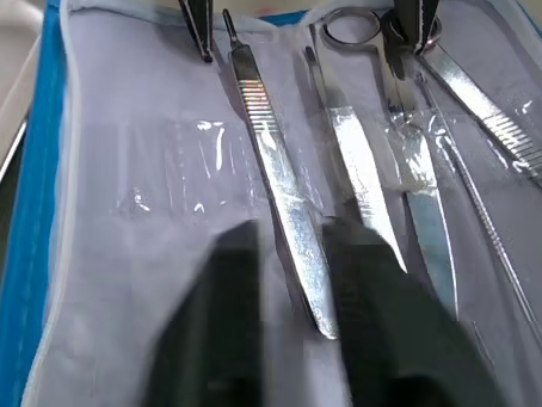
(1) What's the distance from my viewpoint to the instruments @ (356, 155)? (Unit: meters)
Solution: ~0.138 m.
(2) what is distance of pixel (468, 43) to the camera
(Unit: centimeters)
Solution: ~18.1 cm.
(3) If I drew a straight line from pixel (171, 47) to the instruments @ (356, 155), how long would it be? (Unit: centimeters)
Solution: ~8.7 cm.
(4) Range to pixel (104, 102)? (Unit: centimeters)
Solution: ~13.7 cm.
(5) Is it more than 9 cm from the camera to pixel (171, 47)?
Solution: Yes.
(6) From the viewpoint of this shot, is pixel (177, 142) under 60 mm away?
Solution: No.
